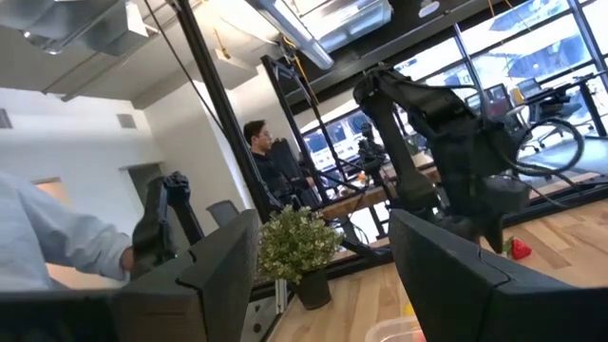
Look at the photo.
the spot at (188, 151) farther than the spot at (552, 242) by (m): 3.6
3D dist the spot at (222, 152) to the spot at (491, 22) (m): 3.9
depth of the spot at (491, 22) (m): 4.0
